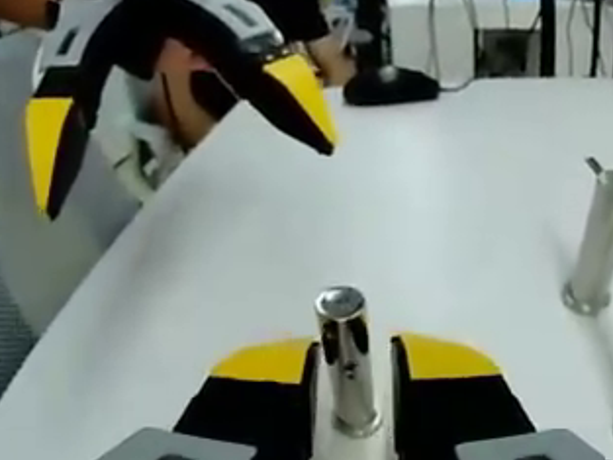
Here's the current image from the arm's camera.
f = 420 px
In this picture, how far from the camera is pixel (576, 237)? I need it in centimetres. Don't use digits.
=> twenty centimetres
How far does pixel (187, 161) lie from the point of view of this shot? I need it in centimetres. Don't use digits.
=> thirty-six centimetres
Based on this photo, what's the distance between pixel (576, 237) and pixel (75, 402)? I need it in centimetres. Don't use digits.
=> twenty-seven centimetres
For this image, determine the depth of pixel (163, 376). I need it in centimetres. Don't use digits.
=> seventeen centimetres
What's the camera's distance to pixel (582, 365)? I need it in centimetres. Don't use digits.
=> fourteen centimetres
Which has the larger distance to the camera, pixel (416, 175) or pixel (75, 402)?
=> pixel (416, 175)
